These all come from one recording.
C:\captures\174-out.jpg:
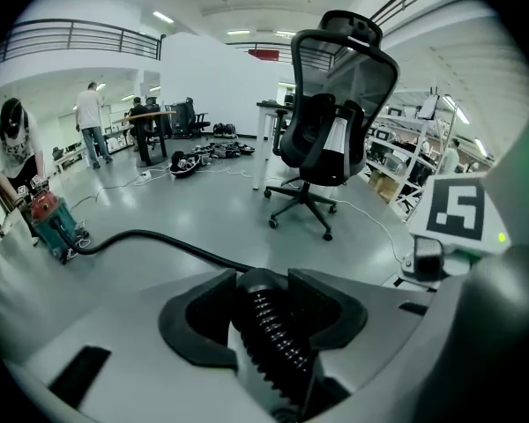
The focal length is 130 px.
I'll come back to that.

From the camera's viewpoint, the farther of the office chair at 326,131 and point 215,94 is point 215,94.
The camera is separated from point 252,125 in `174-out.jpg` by 12 feet.
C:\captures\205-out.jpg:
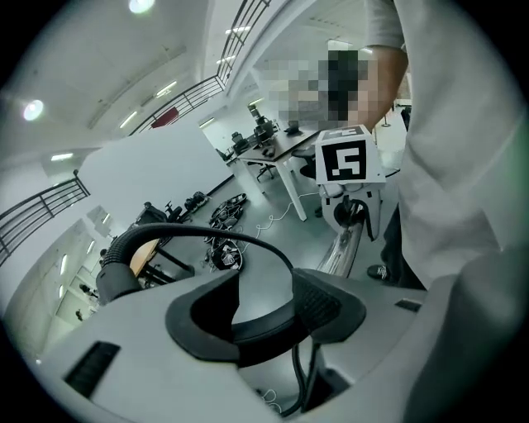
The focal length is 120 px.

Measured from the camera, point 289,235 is 4 feet away.
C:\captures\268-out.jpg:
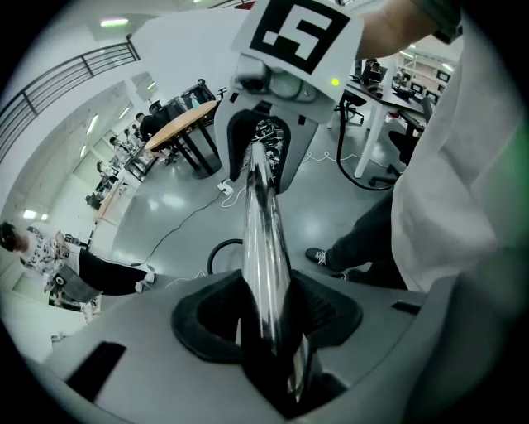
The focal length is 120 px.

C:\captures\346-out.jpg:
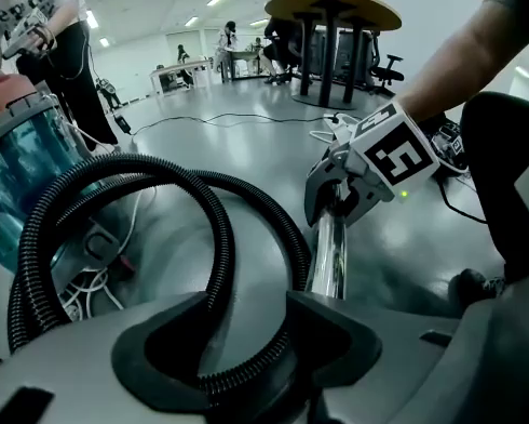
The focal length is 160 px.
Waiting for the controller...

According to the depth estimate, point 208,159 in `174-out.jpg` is 6 feet from the camera.
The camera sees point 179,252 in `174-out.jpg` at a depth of 2 feet.
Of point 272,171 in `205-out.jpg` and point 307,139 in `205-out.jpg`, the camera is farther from point 272,171 in `205-out.jpg`.
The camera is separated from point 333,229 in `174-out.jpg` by 3 feet.
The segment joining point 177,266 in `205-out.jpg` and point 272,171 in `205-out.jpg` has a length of 9 feet.
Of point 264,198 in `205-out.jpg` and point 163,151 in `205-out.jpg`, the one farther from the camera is point 163,151 in `205-out.jpg`.
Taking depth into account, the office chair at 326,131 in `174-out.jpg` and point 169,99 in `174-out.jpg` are 17 feet apart.
